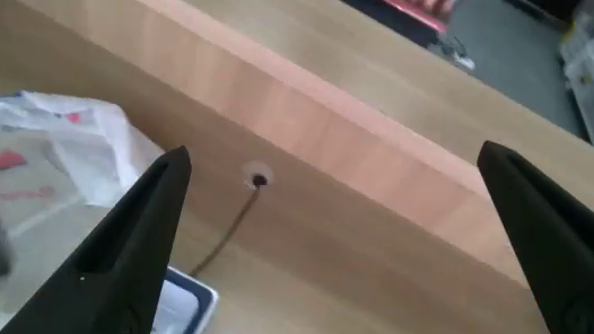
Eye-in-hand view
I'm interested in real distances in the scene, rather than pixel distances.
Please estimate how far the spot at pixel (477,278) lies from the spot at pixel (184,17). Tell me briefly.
approx 575 millimeters
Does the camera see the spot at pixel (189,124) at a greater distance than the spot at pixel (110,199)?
Yes.
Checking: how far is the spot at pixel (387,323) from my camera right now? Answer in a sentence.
The camera is 502 millimeters from the spot at pixel (387,323).
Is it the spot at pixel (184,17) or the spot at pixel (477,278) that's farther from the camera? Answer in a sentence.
The spot at pixel (477,278) lies farther out.
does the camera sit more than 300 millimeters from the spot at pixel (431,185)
Yes.
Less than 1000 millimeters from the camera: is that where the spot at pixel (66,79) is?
Yes.
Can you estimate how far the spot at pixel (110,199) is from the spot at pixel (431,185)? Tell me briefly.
Best guess: 452 millimeters.
